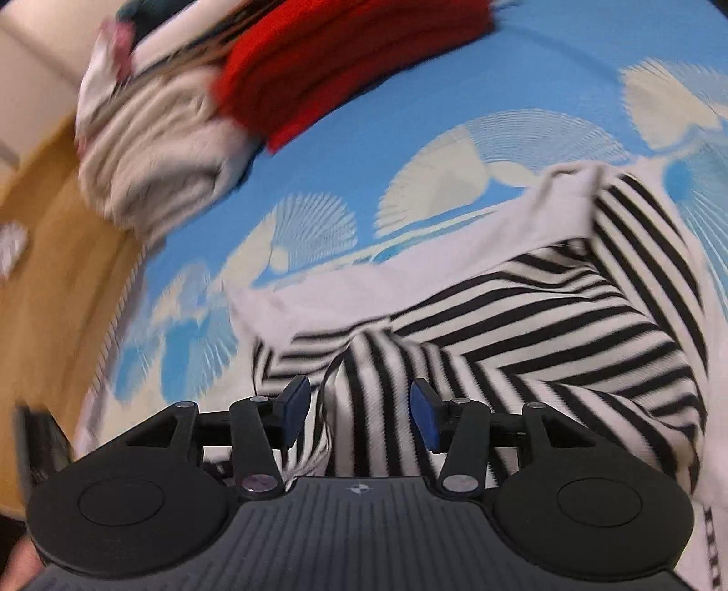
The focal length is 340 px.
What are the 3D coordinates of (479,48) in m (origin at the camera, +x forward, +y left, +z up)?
(0.446, -0.205, 0.447)

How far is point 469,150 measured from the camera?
33.9 centimetres

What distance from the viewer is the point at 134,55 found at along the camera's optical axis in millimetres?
552

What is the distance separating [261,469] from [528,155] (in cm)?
34.4

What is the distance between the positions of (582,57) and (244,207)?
2.080 ft

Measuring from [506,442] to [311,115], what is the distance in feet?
2.314

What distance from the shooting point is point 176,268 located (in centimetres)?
70.0

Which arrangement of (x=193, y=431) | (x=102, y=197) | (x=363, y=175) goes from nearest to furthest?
(x=193, y=431) < (x=363, y=175) < (x=102, y=197)

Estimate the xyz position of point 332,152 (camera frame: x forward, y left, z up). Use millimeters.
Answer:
(521, 49, 251)

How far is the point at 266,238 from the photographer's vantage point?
48.9 centimetres

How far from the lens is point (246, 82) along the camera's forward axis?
53.0cm

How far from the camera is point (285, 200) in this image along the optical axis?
0.519 meters

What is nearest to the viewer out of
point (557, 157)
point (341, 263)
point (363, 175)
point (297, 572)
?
point (297, 572)

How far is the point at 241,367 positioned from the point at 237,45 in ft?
2.146

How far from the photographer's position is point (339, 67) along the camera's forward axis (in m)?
0.535

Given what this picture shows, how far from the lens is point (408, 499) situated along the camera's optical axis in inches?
2.08

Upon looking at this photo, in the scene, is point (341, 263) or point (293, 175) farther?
point (293, 175)

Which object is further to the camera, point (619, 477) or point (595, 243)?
point (595, 243)

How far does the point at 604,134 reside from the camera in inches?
9.47

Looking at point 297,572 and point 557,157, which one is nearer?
point 297,572

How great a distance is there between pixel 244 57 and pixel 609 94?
0.603m

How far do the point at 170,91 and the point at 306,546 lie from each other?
2.847 ft

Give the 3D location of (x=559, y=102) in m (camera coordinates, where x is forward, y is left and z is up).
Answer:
(0.291, -0.226, 0.232)
